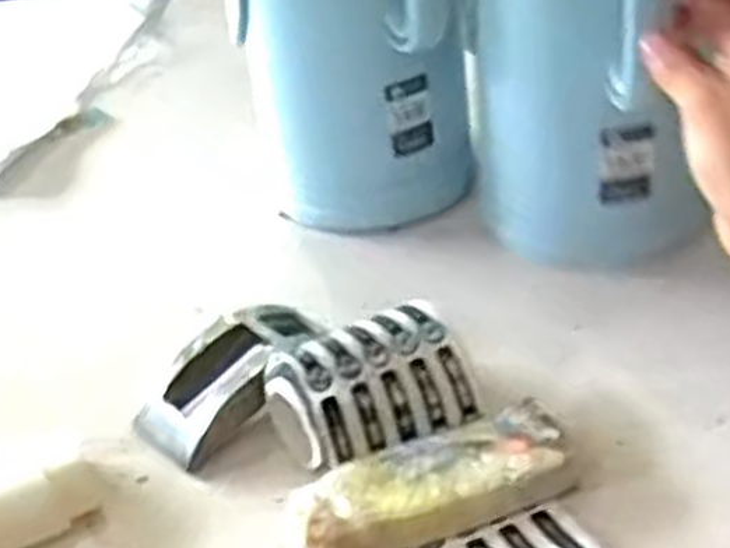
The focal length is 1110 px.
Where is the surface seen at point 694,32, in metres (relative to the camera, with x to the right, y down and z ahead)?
(0.171, -0.125, 0.588)

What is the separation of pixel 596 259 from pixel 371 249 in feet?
0.497

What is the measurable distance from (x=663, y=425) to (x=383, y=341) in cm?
16.2

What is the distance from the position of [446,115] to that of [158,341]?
25.2 centimetres

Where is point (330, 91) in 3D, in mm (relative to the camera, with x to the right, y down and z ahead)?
(-23, -123, 754)

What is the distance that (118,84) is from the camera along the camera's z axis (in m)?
0.996

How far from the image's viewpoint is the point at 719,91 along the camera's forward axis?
537mm

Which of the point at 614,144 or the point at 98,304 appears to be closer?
the point at 614,144

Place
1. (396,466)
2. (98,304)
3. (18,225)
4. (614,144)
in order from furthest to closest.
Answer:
(18,225)
(98,304)
(614,144)
(396,466)

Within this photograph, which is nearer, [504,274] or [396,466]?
[396,466]

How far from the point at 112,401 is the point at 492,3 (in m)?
0.332

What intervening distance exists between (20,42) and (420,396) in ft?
2.127

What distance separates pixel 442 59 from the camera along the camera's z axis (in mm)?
742

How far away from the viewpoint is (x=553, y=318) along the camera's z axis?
687 mm

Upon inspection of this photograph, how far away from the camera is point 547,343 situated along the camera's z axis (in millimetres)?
668

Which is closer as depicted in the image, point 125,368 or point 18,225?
point 125,368

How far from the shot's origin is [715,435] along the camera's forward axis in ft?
1.998

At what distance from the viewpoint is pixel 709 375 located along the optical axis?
639 mm

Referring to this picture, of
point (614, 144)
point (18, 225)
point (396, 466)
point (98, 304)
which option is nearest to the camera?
point (396, 466)

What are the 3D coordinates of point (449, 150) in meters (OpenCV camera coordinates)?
(0.059, -0.087, 0.790)

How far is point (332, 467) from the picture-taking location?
58.7 centimetres

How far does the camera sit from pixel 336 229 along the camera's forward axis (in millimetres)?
787
